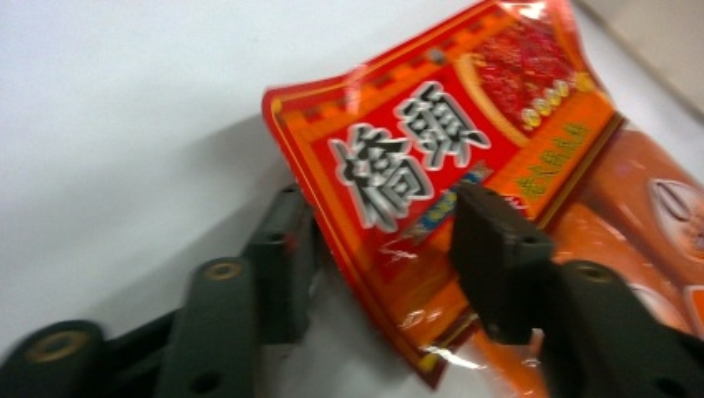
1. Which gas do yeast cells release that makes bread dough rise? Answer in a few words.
Carbon dioxide
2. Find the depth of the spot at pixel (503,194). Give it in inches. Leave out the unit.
5.0
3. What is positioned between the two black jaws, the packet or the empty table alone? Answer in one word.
Packet
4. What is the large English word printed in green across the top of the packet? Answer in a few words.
The large writing is silvery-white Chinese characters.
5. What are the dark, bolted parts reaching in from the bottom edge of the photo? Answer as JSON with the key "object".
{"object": "gripper fingers"}
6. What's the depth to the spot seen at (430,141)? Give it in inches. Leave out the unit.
4.9
